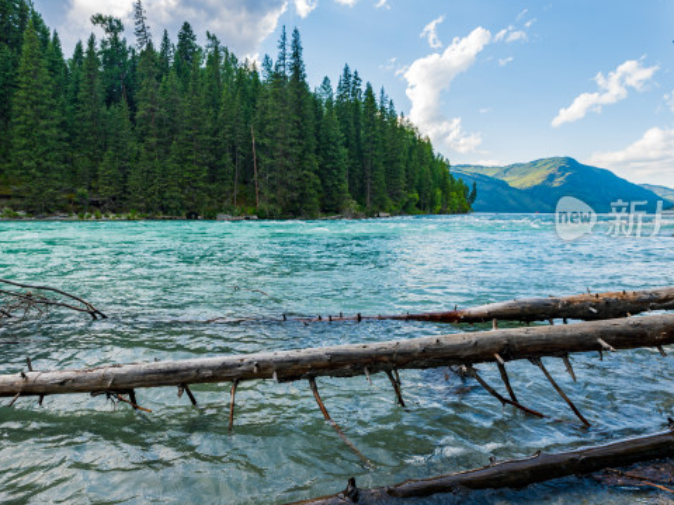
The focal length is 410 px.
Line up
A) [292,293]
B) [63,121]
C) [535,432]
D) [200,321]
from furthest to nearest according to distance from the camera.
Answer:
1. [63,121]
2. [292,293]
3. [200,321]
4. [535,432]

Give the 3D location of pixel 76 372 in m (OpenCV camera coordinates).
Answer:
(-2.16, 0.97, 3.26)

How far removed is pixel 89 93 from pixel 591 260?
62.7m

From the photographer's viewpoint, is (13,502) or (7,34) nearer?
(13,502)

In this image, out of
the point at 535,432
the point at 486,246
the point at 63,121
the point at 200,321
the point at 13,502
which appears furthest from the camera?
the point at 63,121

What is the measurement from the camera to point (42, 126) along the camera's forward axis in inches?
1865

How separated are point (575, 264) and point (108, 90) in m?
76.1

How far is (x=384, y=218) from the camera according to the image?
69.1 m

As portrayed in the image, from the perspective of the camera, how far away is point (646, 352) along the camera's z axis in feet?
21.8

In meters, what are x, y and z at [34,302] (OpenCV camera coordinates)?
(-6.22, 0.98, 7.90)

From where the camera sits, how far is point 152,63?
61.1m

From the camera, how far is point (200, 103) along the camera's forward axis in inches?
2172

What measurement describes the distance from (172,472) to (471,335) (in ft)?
8.68

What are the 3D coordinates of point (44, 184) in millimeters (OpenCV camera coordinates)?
(-35447, -8349, 45409)

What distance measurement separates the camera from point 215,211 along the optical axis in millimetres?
54589

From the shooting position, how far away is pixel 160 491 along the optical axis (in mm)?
3096

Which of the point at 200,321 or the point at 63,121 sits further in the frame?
the point at 63,121

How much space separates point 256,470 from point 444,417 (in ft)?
6.68

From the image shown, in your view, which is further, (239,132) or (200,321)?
(239,132)

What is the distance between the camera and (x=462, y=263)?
16.8m

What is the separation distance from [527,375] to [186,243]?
820 inches

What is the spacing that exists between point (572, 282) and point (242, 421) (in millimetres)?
10619

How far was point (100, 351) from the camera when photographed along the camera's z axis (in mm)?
5687
